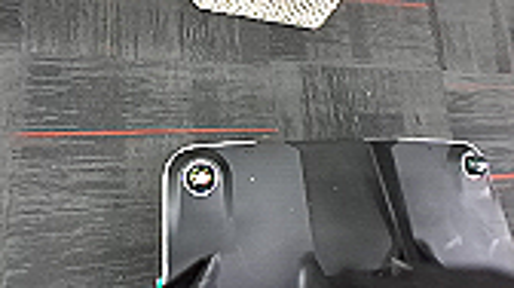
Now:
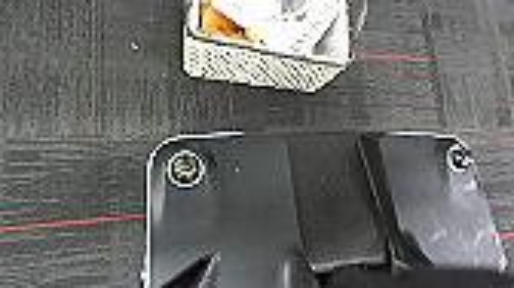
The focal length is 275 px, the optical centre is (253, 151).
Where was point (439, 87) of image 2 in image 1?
[439, 33]
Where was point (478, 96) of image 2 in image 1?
[478, 44]
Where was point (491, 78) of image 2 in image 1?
[490, 27]
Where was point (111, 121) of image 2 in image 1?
[126, 45]
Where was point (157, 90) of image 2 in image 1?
[168, 19]
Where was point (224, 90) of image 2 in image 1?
[231, 23]
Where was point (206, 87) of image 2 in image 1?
[214, 19]
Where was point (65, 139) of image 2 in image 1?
[84, 58]
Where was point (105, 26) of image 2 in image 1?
out of view
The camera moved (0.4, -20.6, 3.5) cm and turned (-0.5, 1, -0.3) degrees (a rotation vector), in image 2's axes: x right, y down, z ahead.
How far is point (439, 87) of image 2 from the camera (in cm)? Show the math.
In image 1: (439, 33)
Lens distortion: small
Corrected for the turn = (439, 33) rotated by (0.5, -1, 0.3) degrees = (433, 32)
Disparity in y = 32 − 87 = -55 px
Pixels from centre = 32 − 151 = -119 px
Depth = (focal length × move down − pixels from centre × move ahead) / disparity = (275 × (-20.6) − (-119) × 3.5) / (-55) = (-5665 − (-416.5)) / (-55) = -5248.5 / (-55) = 95.4 cm
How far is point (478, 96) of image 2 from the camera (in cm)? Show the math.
In image 1: (478, 44)
Lens distortion: small
Corrected for the turn = (478, 44) rotated by (0.5, -1, 0.3) degrees = (471, 44)
Disparity in y = 44 − 96 = -52 px
Pixels from centre = 44 − 151 = -107 px
Depth = (focal length × move down − pixels from centre × move ahead) / disparity = (275 × (-20.6) − (-107) × 3.5) / (-52) = (-5665 − (-374.5)) / (-52) = -5290.5 / (-52) = 101.7 cm
